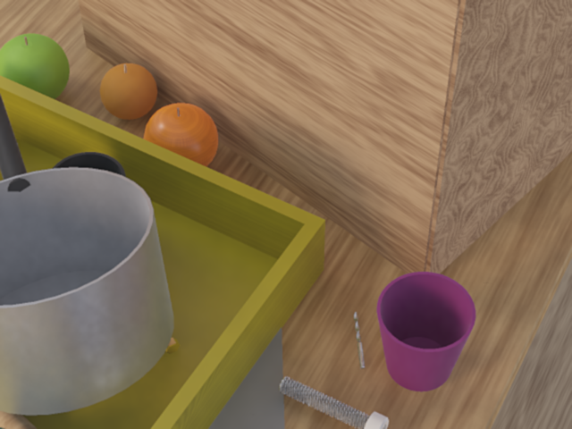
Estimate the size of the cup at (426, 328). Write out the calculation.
Real size ~ 10.7 cm
Edge pixels: (426, 272), (426, 391)
Size in the image = 391 - 272 = 119 px
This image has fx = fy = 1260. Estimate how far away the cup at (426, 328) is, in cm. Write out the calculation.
Depth = focal length * real size / size in the image = 1260 * 10.7 / 119 = 113.3 cm
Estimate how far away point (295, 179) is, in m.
1.26
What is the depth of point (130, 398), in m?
1.12
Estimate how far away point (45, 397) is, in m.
1.02
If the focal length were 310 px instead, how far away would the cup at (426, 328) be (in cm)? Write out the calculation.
Depth = focal length * real size / size in the image = 310 * 10.7 / 119 = 27.9 cm
